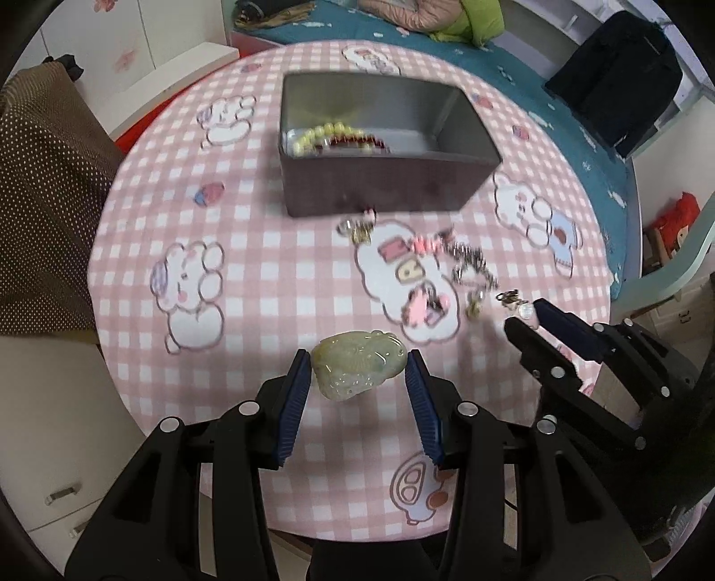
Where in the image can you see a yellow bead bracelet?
(320, 134)

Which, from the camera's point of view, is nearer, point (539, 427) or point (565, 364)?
point (539, 427)

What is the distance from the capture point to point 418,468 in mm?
154

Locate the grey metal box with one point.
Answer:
(380, 148)

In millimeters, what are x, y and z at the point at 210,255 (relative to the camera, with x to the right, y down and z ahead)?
(-105, -23, 174)

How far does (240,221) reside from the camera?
7.23 inches

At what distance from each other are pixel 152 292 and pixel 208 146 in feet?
0.451

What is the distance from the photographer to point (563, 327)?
0.424 ft

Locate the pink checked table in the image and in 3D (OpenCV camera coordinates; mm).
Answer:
[268, 277], at (-59, -6, 176)

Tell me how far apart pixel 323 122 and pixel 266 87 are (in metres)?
0.104

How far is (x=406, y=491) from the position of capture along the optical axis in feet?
0.484

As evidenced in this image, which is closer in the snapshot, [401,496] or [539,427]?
[539,427]

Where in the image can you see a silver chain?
(478, 267)

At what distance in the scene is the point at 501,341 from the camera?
0.188m

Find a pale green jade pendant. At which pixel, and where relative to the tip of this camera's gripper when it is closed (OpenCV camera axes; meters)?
(358, 369), offset (0.000, -0.001, -0.020)

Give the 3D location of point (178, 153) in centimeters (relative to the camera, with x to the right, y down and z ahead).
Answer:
(-16.7, -12.4, 19.2)

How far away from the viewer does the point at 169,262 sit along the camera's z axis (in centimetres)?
16.7

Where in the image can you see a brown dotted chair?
(40, 201)

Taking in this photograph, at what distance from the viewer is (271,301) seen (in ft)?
0.565

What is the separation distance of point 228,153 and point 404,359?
0.215 metres

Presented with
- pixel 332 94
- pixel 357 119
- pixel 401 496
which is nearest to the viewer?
pixel 401 496

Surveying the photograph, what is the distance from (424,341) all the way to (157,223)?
224 millimetres

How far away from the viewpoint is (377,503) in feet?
0.468
